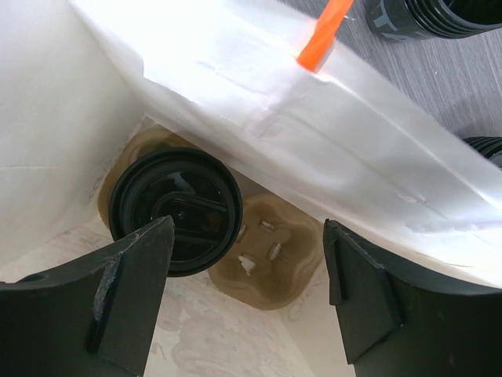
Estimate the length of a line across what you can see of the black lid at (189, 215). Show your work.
Actual size ~ 8.7 cm
Edges: (124, 172), (232, 244)
Size in pixels = sqrt((232 - 124)**2 + (244 - 172)**2) = 130 px
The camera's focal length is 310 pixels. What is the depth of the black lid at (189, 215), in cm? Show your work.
Depth = focal length * actual size / size in pixels = 310 * 8.7 / 130 = 20.7 cm
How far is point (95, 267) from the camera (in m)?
0.082
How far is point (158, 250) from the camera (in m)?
0.126
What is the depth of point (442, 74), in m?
0.310
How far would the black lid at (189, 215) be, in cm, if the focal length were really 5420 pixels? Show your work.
Depth = focal length * actual size / size in pixels = 5420 * 8.7 / 130 = 362.7 cm
